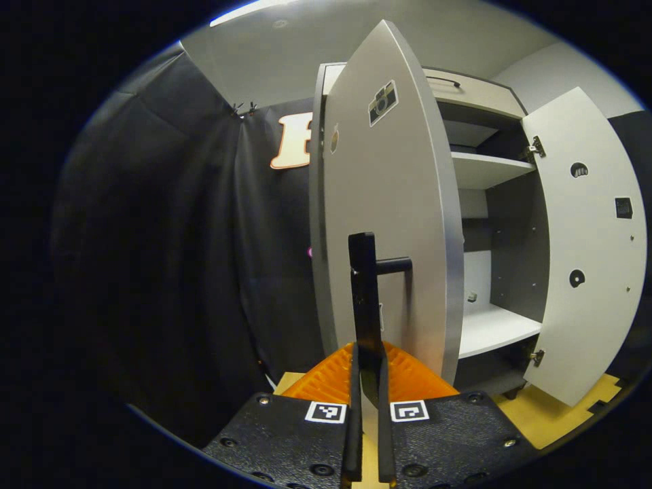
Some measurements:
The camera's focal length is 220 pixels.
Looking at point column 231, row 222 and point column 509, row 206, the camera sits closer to point column 509, row 206.
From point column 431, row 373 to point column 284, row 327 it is 83.7 cm.
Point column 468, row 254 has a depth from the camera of 60.2 cm.
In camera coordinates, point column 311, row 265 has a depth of 80.1 cm.
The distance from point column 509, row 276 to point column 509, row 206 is 24.5 cm.
